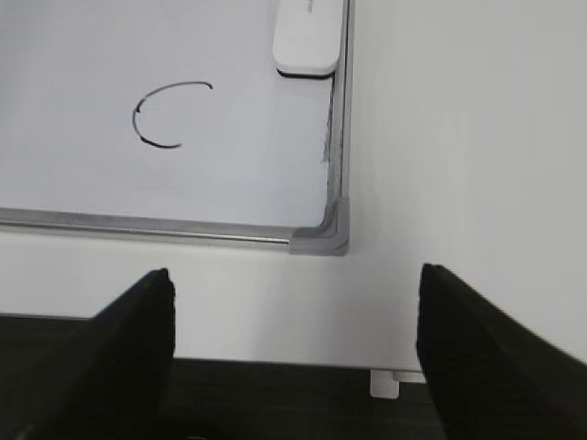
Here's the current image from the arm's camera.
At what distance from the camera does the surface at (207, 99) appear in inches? 16.8
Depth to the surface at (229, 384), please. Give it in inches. 41.0
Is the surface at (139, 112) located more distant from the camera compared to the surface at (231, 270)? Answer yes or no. Yes
